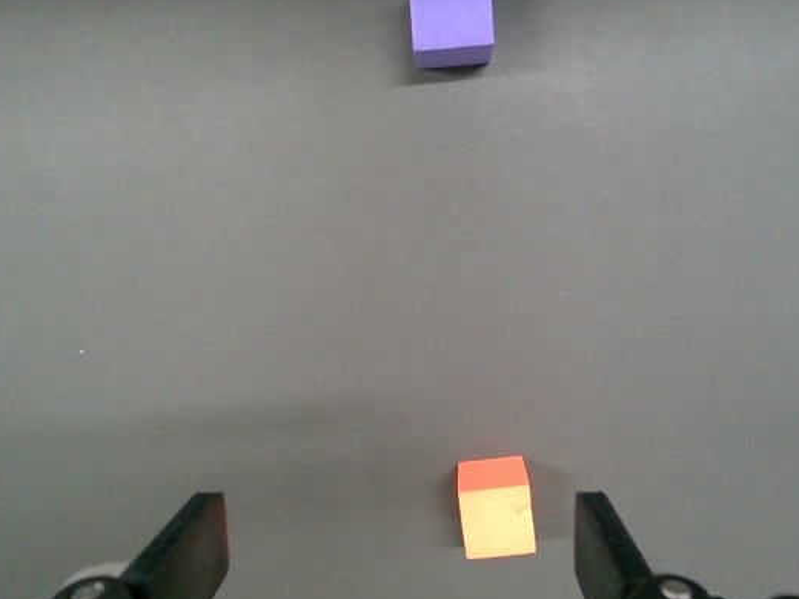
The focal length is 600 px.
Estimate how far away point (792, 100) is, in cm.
49.4
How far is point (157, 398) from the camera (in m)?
0.56
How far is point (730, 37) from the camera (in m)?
0.49
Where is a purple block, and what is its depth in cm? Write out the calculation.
Pixel: (452, 33)
Opposite edges: (410, 17), (491, 11)
Size in the image = sqrt((491 - 410)^2 + (17 - 11)^2) = 81 px
Actual size ≈ 6.1 cm
Distance from the camera = focal length * actual size / size in the image = 600 * 6.1 / 81 = 45.2 cm
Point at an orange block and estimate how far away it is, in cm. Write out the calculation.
Pixel: (493, 486)
Opposite edges: (490, 460), (500, 554)
Size in the image = sqrt((500 - 490)^2 + (554 - 460)^2) = 95 px
Actual size ≈ 8.0 cm
Distance from the camera = focal length * actual size / size in the image = 600 * 8.0 / 95 = 50.5 cm
